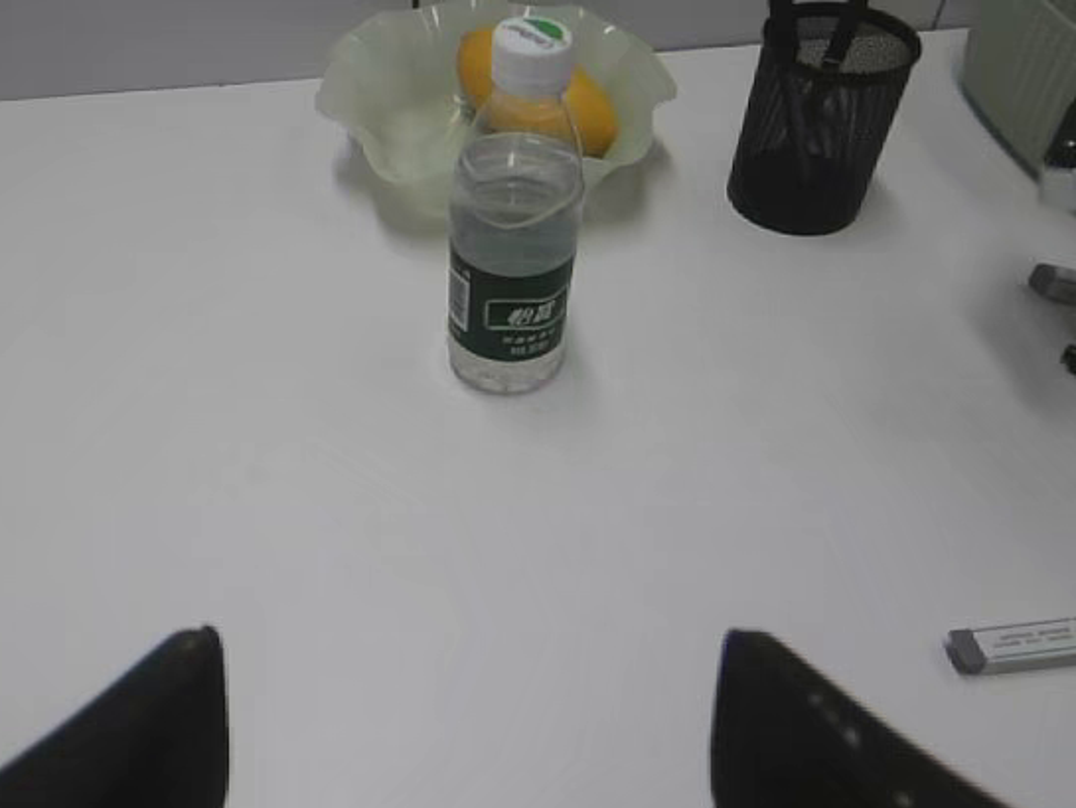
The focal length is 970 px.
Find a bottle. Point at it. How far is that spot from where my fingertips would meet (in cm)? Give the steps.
Where the fingertips would meet: pixel (466, 727), depth ≈ 12.0 cm
Bottle: pixel (516, 198), depth ≈ 40.3 cm
Ahead = object depth - fingertip depth = 40.3 - 12.0 = 28.3 cm
Right of the fingertips ≈ 2.7 cm
Down from the fingertips ≈ -13.5 cm
Distance = √(ahead² + right² + down²) = √(28.3² + 2.7² + (-13.5)²) = 31.5 cm
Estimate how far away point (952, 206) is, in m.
0.587
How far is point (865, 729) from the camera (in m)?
0.092
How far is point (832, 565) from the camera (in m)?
0.416
